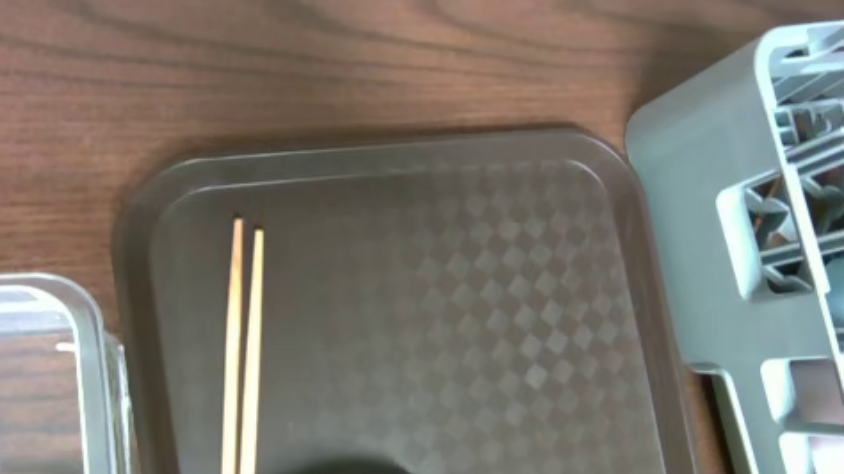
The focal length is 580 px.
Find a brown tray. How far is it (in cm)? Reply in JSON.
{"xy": [474, 416], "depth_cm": 32.5}
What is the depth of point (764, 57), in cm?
28.8
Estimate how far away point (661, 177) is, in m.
0.358
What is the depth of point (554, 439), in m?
0.336
